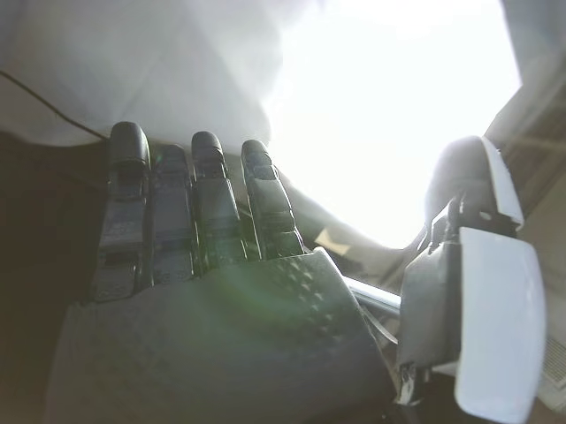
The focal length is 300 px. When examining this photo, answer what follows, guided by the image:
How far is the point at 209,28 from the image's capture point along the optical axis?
203 mm

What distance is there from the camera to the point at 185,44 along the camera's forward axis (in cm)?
20.0

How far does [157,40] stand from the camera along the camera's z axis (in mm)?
191

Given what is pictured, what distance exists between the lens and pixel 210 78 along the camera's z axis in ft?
0.712

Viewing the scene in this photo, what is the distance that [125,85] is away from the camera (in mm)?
192

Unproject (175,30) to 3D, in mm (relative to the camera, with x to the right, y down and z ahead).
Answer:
(-81, -142, 194)

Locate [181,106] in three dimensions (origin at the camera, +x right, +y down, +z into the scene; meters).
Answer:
(-0.084, -0.098, 0.215)

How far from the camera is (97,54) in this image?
0.178 meters

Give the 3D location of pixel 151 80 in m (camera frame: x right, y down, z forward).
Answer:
(-0.100, -0.110, 0.199)

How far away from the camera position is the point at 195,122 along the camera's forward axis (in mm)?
223

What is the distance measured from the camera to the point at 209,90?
0.720 feet

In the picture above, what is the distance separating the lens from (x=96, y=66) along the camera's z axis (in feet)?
0.591
